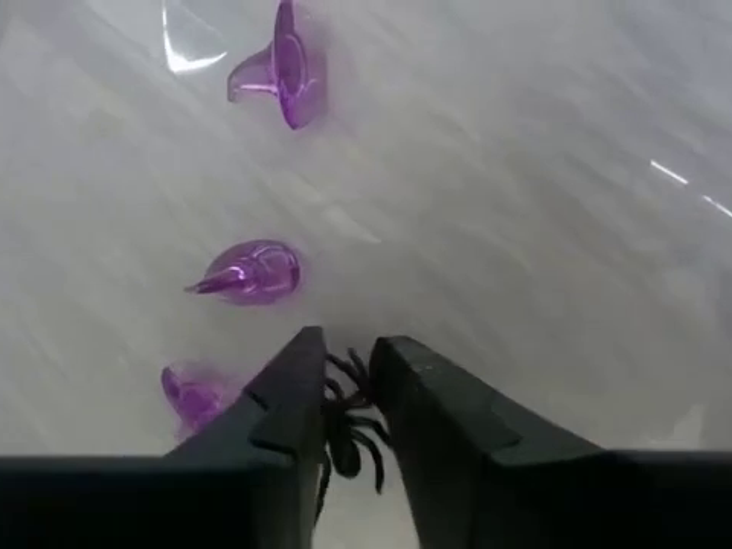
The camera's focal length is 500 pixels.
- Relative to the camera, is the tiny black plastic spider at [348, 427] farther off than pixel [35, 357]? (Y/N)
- N.
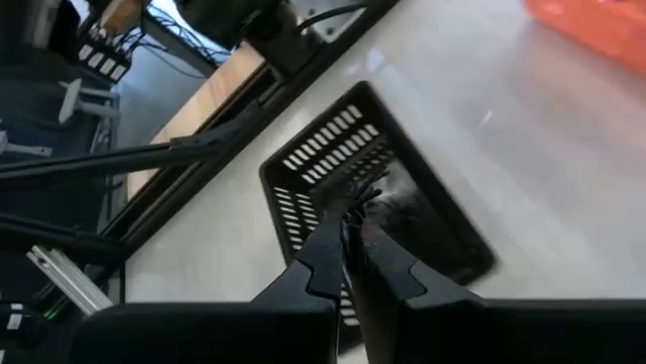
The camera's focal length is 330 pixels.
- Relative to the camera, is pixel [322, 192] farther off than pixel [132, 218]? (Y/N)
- N.
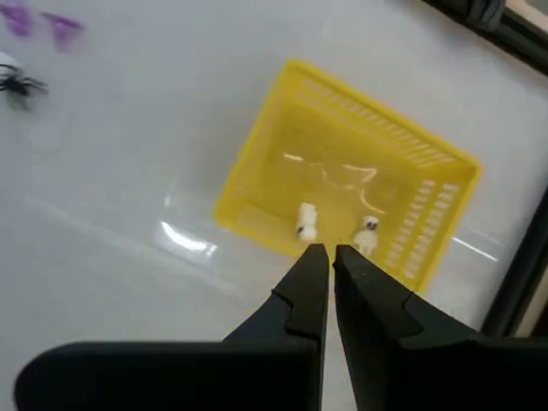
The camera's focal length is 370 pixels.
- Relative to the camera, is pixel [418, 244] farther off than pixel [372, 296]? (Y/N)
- Y.
